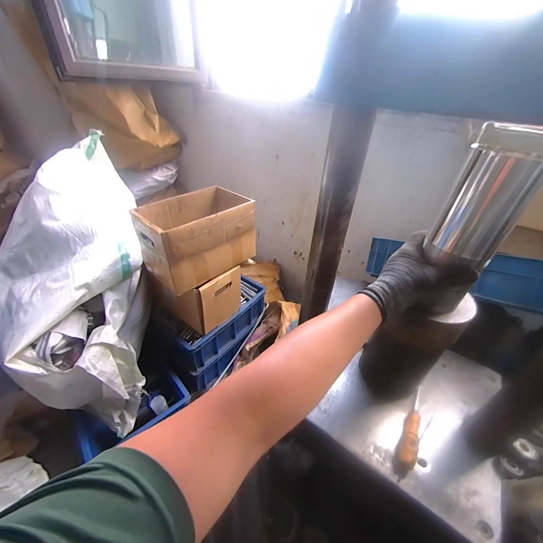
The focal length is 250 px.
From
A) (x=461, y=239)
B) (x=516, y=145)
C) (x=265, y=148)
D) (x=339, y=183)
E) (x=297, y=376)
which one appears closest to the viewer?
(x=297, y=376)

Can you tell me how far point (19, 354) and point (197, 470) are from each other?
0.58 m

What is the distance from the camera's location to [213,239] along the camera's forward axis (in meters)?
0.71

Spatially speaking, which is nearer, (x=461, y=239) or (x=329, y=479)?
(x=461, y=239)

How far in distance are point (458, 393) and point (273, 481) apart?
0.53 meters

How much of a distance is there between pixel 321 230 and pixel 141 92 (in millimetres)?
1166

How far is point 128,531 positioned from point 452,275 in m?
0.43

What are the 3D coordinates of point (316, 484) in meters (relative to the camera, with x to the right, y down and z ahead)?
(0.124, 0.590, 0.704)

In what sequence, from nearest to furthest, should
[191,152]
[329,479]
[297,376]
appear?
[297,376]
[329,479]
[191,152]

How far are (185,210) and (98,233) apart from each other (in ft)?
0.83

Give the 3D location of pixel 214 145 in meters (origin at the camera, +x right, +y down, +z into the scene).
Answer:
(-0.303, -0.664, 1.344)

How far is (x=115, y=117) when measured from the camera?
1.07 m

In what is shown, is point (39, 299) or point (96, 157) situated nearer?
point (39, 299)

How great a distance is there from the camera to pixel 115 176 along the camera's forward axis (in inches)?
39.92

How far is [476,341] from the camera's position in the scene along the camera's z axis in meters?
0.79

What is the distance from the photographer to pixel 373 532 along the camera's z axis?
2.022 feet

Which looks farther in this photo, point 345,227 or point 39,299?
point 39,299

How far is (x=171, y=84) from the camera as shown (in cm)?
121.6

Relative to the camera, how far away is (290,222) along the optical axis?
4.130 feet

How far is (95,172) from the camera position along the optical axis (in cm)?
93.1

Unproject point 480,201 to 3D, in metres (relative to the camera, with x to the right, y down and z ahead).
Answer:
(0.277, -0.093, 0.337)

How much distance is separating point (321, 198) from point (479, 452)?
0.54 m

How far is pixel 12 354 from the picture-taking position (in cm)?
52.9
